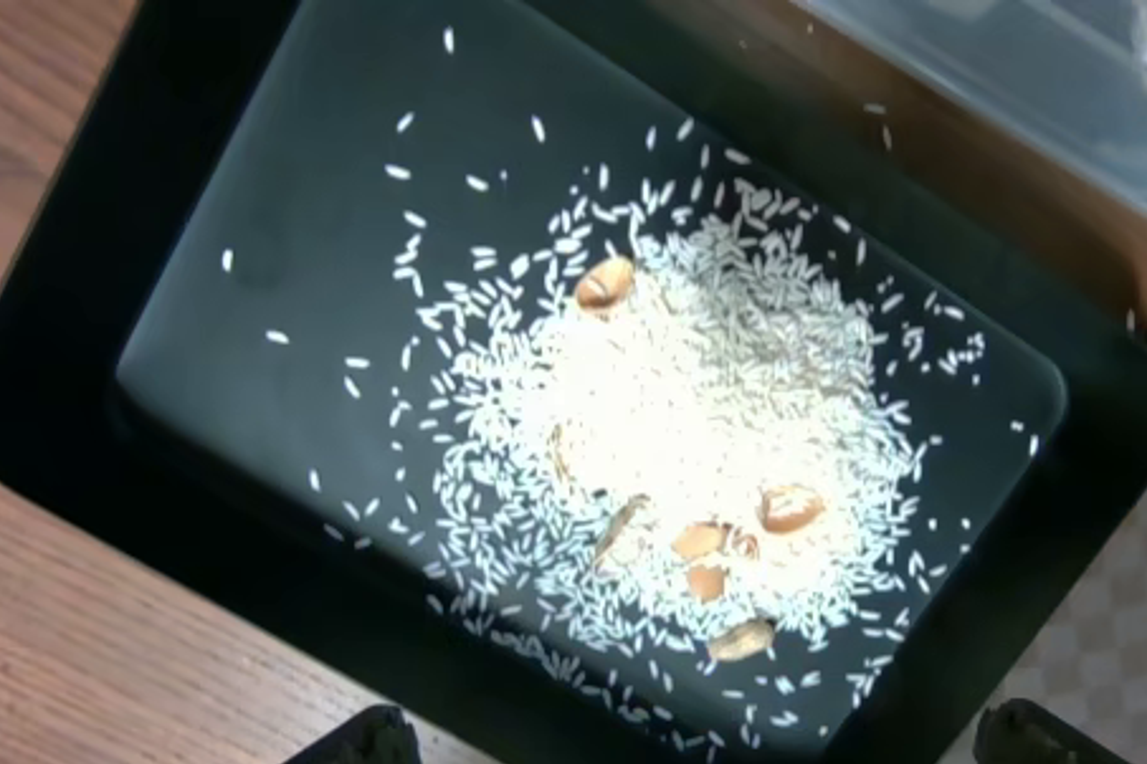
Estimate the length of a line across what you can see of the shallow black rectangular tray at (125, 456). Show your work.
Actual size ≈ 27.1 cm
Edge pixels: (89, 115), (1028, 635)
Apparent size = √((1028 - 89)² + (635 - 115)²) = 1073 px
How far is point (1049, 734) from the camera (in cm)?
8.0
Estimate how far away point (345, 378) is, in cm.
24.1
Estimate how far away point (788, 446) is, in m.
0.245
